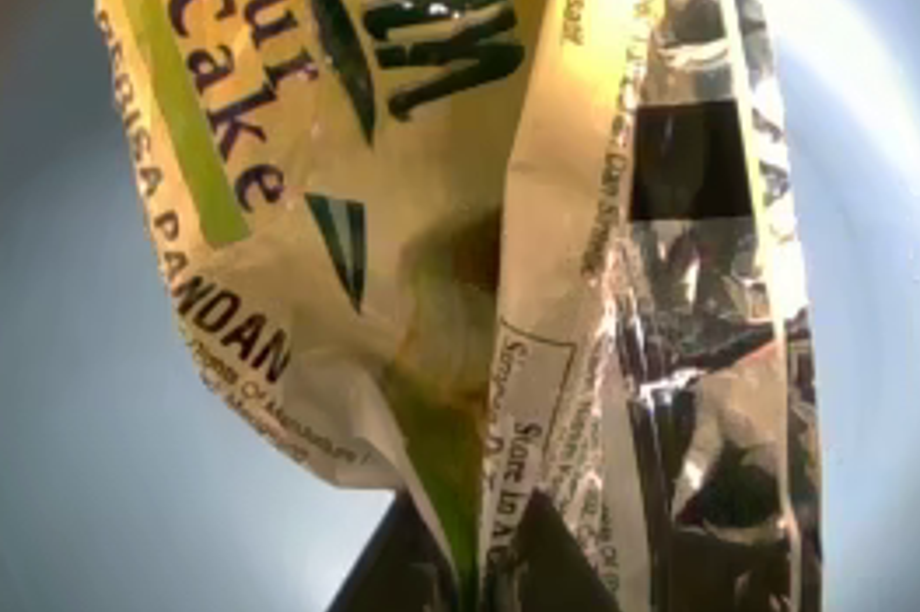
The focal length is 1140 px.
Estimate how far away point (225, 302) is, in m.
0.09
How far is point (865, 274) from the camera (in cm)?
21.6
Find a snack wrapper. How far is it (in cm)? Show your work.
Position in the image: (432, 8)
Edge pixels: (137, 185), (778, 90)
Size in the image = √((778 - 137)² + (185 - 90)²) = 648 px
Actual size ≈ 5.3 cm
Distance from the camera = focal length · actual size / size in the image = 1140 · 5.3 / 648 = 9.3 cm
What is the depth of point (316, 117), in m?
0.09
